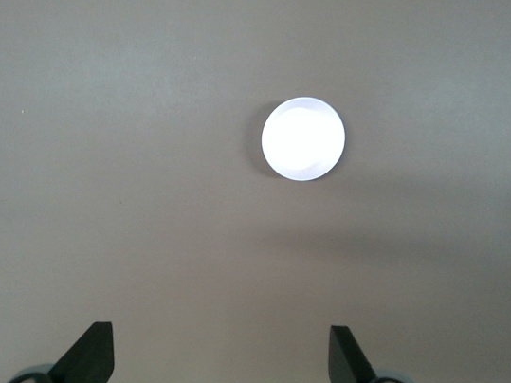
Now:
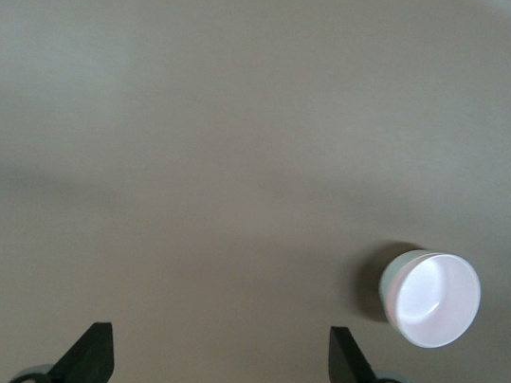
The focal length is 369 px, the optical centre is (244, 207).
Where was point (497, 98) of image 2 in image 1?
out of view
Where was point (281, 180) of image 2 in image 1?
[466, 142]
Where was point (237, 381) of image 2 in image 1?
[443, 312]
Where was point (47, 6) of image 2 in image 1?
[278, 40]
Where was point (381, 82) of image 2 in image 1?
out of view
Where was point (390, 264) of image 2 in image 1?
out of view
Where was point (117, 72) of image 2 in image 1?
[331, 79]
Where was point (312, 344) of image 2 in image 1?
[504, 274]
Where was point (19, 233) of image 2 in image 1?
[265, 214]
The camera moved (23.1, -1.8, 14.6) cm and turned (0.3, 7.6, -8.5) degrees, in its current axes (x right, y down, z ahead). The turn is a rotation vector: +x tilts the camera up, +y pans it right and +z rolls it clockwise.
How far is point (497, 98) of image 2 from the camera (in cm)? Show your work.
Match in image 1: out of view, so can't triangulate
Depth by eye ≈ 45.7 cm
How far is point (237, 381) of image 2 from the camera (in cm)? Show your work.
Match in image 1: (443, 312)
Lens distortion: small
With the camera's turn undone = (443, 312) rotated by (-0.3, -7.6, 8.5) degrees = (368, 331)
Parallax in x = 368 - 237 = 131 px
Pixels from centre = 368 - 244 = 124 px
Depth = (focal length * move right - pixels from centre * move ahead) / parallax = (369 * 23.1 - 124 * 14.6) / 131 = (8523.9 - 1810.4) / 131 = 6713.5 / 131 = 51.2 cm
